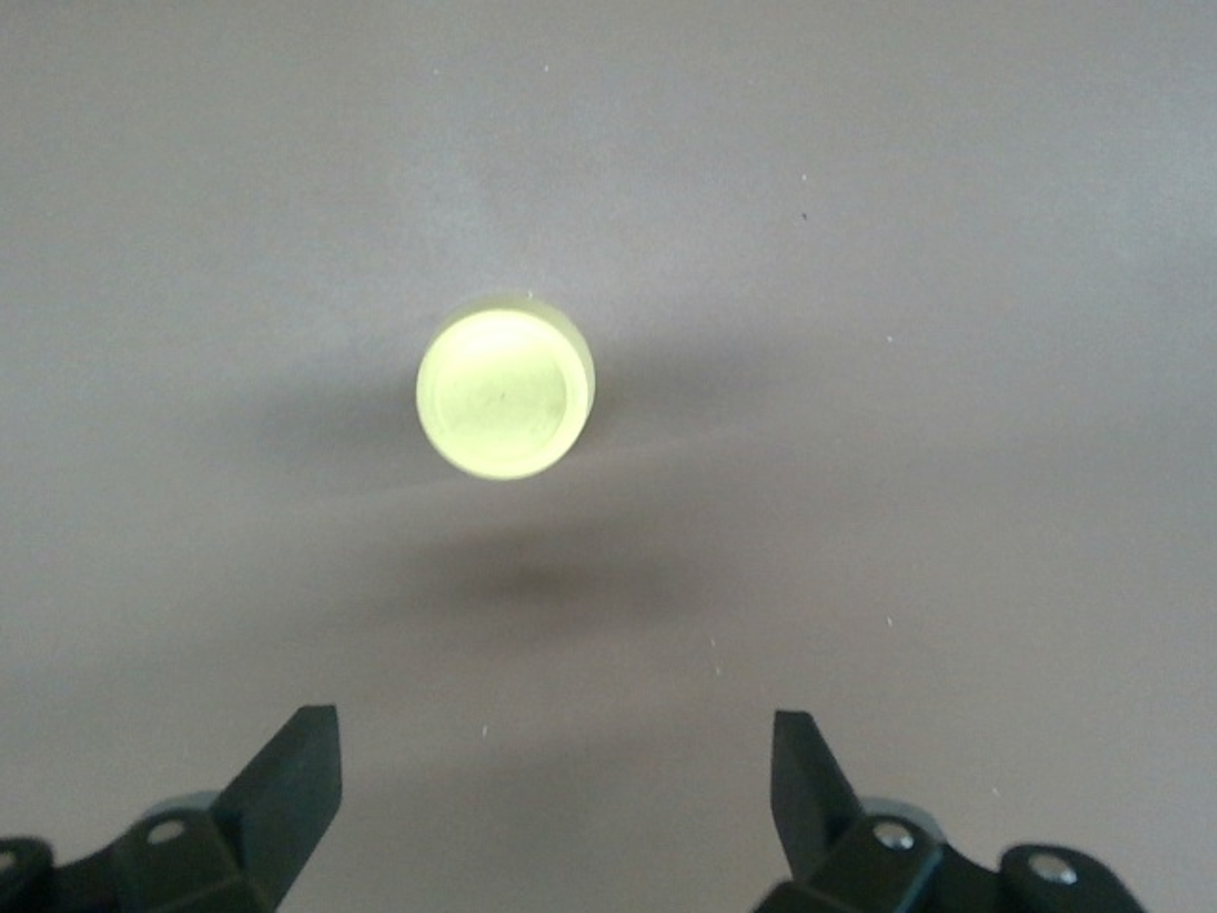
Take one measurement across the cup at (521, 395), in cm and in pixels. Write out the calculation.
Real span: about 5.8 cm
Opposite edges: (427, 348), (585, 427)
Span in the image = sqrt((585 - 427)^2 + (427 - 348)^2) = 177 px
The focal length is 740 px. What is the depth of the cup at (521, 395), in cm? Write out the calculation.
Depth = focal length * real span / span in the image = 740 * 5.8 / 177 = 24.2 cm
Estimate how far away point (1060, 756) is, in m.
0.39
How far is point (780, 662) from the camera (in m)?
0.36
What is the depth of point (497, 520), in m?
0.33
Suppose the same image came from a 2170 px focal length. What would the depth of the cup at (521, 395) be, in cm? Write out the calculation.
Depth = focal length * real span / span in the image = 2170 * 5.8 / 177 = 71.1 cm
